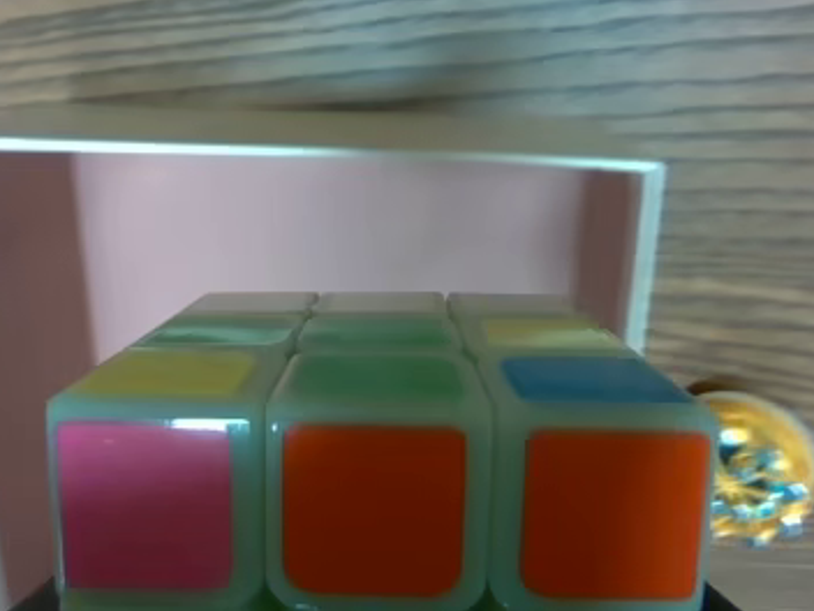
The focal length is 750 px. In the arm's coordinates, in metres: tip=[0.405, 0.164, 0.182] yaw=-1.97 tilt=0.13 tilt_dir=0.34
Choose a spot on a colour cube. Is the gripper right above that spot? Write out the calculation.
Colour cube: at (385, 475)
Where the gripper would land: (418, 223)
Gap right in the picture ≈ 0.004 m
Gap up in the picture ≈ 0.030 m (as if seen from straight overhead; perspective puts the point's pixel below the landing spot)
Picture right, in the arm's axes = (cos(yaw), sin(yaw)) = (cos(-1.97), sin(-1.97)) = (-0.389, -0.921)
Picture up, in the arm's axes = (-sin(yaw), cos(yaw)) = (0.921, -0.389)
Move = gap right × picture right + gap up × picture up = 0.004 × (-0.389, -0.921) + 0.030 × (0.921, -0.389) = (0.026, -0.015) m
New position = tip + move = (0.405, 0.164) + (0.026, -0.015) = (0.431, 0.149) m
Distance to move = √(0.026² + (-0.015)²) = 0.030 m
Lined up (within 0.02 m)? 0.030 ≥ 0.02, so no
